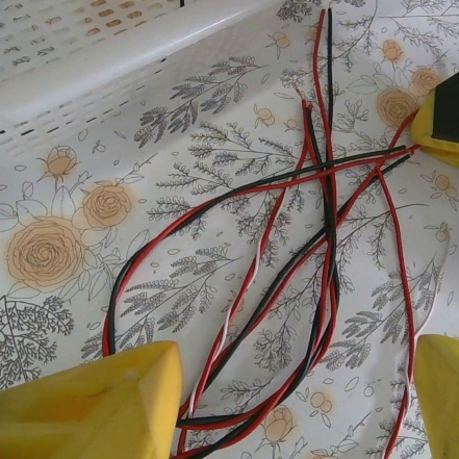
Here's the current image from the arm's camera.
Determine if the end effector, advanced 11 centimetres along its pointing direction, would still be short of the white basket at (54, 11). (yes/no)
Yes.
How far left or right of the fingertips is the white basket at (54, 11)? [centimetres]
Left: 15.9 centimetres.
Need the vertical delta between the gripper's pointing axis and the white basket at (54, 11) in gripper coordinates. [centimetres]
Up: 7.4 centimetres.
